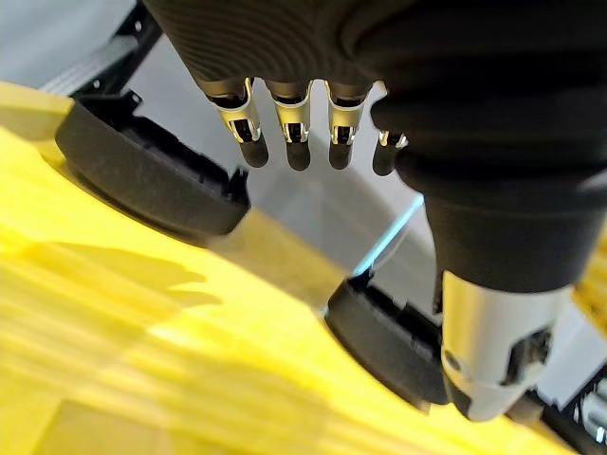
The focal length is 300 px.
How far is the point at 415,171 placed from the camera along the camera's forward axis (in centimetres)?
6.1

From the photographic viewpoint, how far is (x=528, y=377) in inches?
2.82

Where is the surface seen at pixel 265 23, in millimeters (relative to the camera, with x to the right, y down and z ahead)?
(-9, -46, 62)

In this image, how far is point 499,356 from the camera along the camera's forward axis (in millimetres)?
70

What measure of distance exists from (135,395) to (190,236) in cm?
15.8

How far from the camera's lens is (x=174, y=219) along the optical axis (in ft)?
0.750

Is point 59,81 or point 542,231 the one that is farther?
point 59,81

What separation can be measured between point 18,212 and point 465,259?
0.191 m

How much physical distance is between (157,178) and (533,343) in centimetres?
22.8

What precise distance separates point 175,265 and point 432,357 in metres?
0.195

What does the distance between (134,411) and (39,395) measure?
30 millimetres

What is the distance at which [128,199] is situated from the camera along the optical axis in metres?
0.212

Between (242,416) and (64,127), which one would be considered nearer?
(242,416)

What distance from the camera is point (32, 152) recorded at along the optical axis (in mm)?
198

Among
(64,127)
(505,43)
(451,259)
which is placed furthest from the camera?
(64,127)

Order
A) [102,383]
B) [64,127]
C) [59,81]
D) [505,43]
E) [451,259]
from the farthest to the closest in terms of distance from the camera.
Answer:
[59,81], [64,127], [102,383], [451,259], [505,43]

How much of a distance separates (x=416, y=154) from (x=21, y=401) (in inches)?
5.37

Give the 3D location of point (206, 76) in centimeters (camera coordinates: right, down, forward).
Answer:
(-3.1, -5.0, 8.9)

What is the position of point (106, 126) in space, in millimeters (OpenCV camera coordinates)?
(-135, -79, 200)

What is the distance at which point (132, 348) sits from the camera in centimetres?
12.9

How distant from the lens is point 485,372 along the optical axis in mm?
73

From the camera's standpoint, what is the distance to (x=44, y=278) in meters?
0.127

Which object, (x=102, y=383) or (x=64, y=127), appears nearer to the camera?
(x=102, y=383)
